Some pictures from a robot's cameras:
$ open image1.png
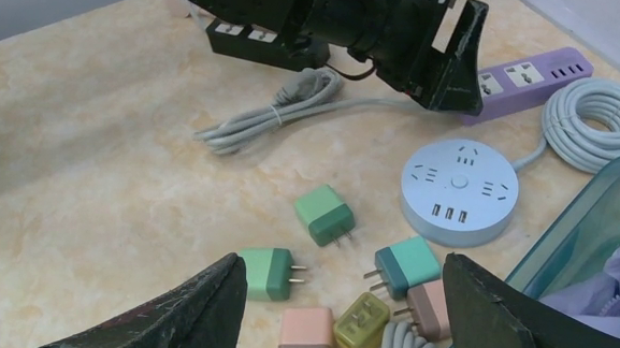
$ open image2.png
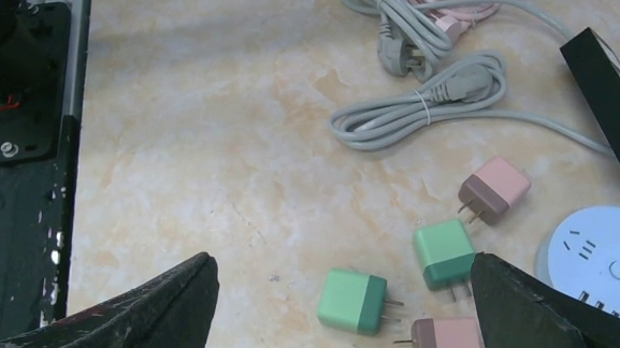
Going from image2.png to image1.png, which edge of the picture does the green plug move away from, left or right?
right

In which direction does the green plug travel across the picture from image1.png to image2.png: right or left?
right

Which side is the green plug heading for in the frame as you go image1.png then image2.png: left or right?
right

